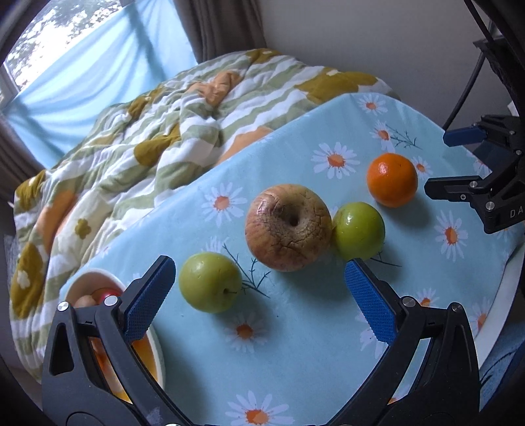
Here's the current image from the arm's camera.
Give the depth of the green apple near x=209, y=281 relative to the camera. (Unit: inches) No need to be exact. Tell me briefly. Seen from the camera, the green apple near x=209, y=281 lies at a depth of 6in.
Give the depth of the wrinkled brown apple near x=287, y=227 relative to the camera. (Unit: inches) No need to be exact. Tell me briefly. Seen from the camera, the wrinkled brown apple near x=287, y=227 lies at a depth of 6in.
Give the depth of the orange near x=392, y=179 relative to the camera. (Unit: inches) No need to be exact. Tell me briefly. Seen from the camera, the orange near x=392, y=179 lies at a depth of 6in.
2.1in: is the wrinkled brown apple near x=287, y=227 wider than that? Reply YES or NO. YES.
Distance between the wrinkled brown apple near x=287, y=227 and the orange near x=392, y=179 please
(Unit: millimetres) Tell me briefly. The distance from the wrinkled brown apple near x=287, y=227 to the orange near x=392, y=179 is 115mm.
